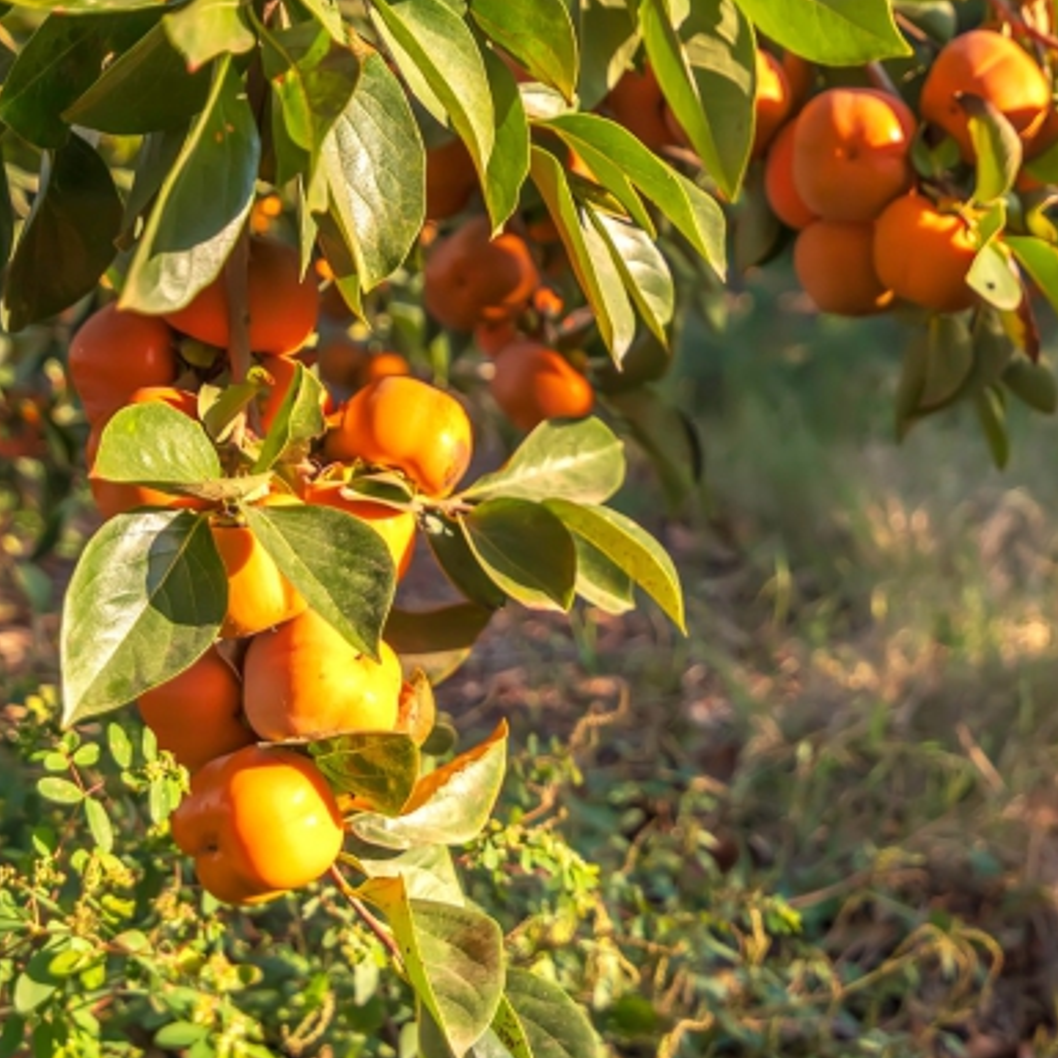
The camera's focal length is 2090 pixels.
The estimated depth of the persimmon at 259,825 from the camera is 0.891 metres.
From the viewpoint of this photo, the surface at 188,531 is 0.839 metres away.
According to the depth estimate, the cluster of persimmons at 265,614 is 0.889 metres from the camera.
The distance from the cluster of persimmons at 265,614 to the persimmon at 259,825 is 0.090 metres.
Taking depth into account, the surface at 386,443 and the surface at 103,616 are 0.172 metres apart.
